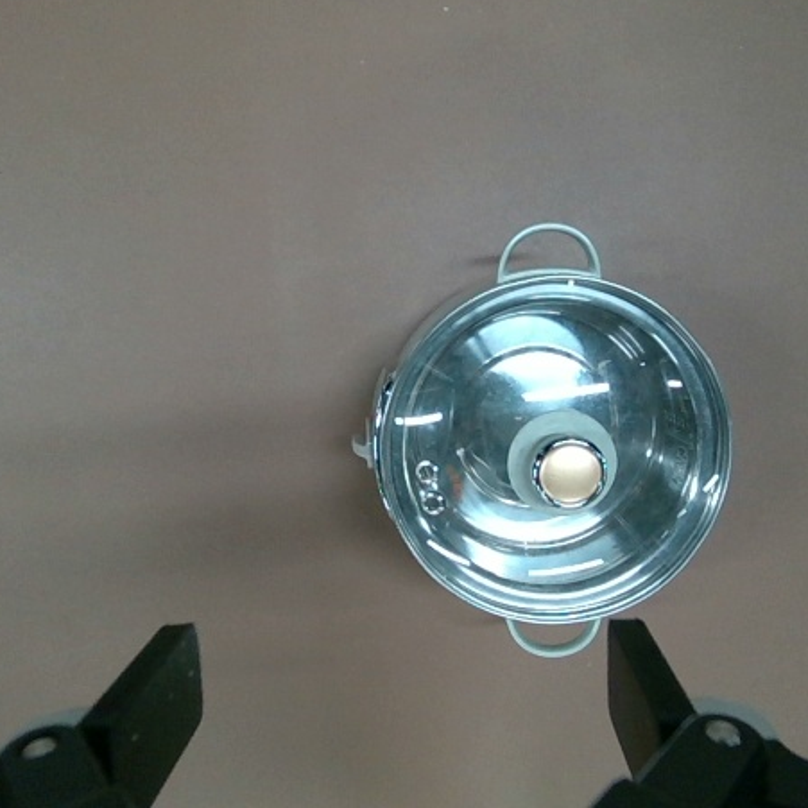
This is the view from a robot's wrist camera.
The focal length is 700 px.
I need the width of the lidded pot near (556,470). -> That'd be about 239mm.
